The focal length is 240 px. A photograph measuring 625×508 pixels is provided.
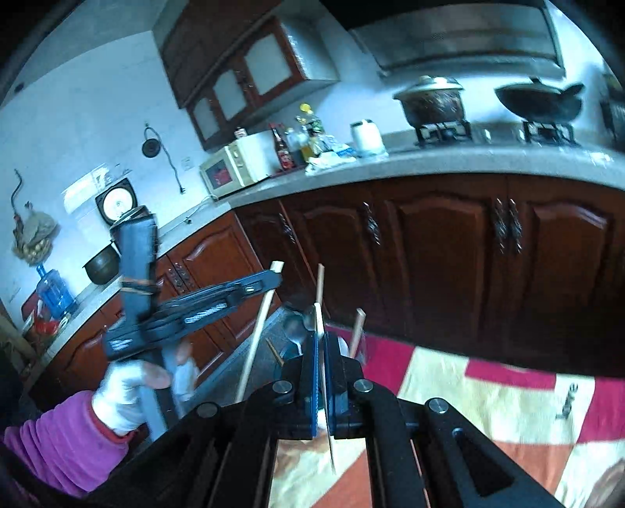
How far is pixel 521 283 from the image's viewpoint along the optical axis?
50.1cm

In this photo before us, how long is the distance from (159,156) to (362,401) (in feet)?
5.94

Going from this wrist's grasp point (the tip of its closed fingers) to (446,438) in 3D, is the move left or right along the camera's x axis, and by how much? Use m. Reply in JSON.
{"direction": "right", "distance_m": 0.036}

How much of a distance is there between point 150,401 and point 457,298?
0.81 m

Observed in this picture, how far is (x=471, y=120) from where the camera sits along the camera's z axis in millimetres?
699

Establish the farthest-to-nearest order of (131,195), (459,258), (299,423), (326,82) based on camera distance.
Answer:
(131,195) > (326,82) > (459,258) > (299,423)

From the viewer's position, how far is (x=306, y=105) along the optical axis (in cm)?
78.0

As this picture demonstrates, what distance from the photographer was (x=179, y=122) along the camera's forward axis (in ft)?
4.20

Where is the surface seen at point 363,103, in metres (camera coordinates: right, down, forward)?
(0.240, -0.867, 0.956)

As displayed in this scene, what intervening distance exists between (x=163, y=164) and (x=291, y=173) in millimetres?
1007

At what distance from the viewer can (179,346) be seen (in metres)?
0.18

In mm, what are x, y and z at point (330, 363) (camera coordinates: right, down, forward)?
(6, 34, 90)

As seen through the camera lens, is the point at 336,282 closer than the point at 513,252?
No

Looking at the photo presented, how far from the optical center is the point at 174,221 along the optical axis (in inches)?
52.60

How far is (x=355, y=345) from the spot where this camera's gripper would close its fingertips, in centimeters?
12.1

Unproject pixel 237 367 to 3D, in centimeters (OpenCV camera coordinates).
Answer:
(-44.9, 52.1, 127.7)

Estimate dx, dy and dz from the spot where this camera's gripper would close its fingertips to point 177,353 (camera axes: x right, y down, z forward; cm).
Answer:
(-12.2, 3.1, 5.2)

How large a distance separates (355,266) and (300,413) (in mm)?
858

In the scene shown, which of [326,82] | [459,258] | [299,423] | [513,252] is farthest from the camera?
[326,82]

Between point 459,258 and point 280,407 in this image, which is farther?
point 459,258

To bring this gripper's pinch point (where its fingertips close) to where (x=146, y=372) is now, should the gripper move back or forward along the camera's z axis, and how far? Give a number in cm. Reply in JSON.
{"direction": "forward", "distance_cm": 2.0}

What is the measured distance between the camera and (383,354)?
387mm

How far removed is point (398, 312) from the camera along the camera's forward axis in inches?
35.89

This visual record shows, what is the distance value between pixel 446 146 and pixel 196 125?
1650mm

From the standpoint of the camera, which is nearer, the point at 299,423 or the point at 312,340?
the point at 299,423

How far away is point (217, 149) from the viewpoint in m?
1.54

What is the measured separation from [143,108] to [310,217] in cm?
154.6
